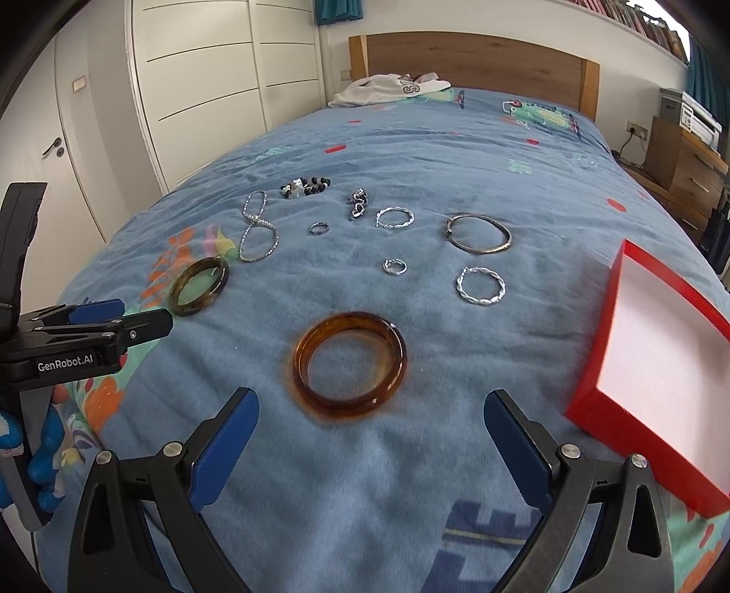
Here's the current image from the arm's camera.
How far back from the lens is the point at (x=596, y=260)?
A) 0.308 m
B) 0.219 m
B)
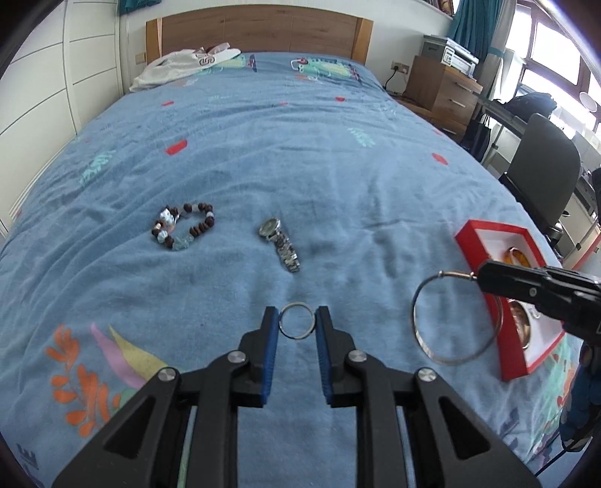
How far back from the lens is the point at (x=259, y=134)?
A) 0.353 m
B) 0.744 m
A)
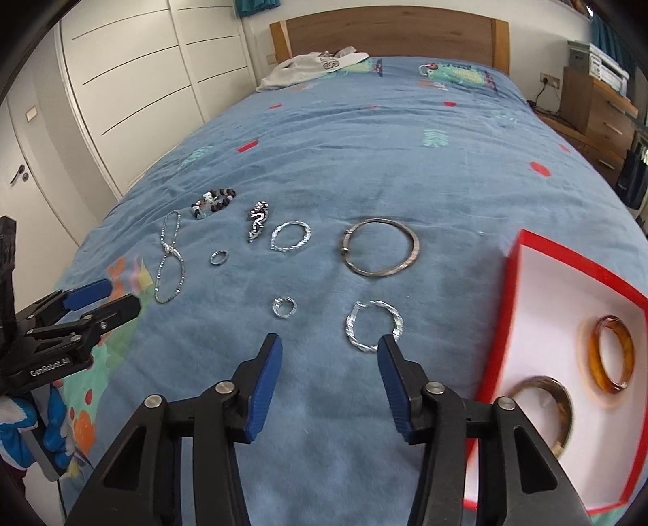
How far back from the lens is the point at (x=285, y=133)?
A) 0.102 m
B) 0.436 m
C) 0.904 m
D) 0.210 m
B)
